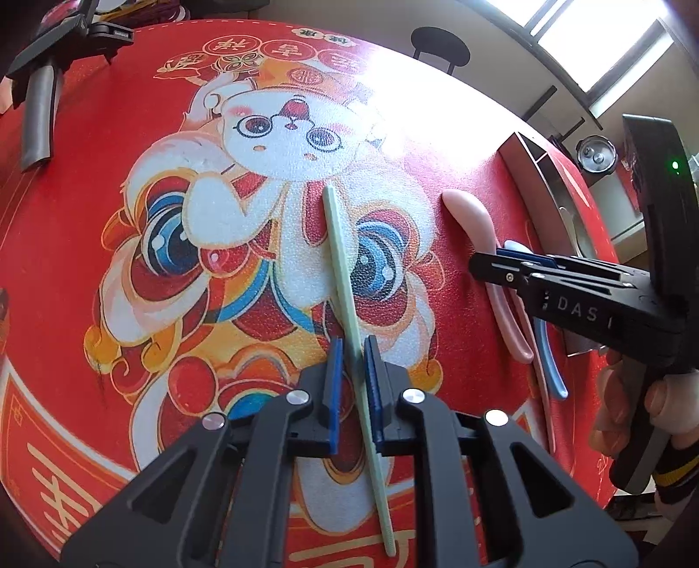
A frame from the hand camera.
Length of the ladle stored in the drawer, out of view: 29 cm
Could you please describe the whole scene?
A black gripper reaches over a red table surface printed with a colourful cartoon character, with a pale green stick lying between its jaws. On the right are a pink spoon, a blue-handled utensil and an open box, along with a hand holding a black device marked DAS. A bright window and a dark stool can be seen in the background.
Estimate the real-world distance between the green chopstick located at (345,280) and the point at (481,309). Give it in mm. A rough figure will do. Say it as you would aloud.
One hundred one millimetres
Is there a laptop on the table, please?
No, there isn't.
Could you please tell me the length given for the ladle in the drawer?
29 cm
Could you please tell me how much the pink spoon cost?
I can't tell from the photo.
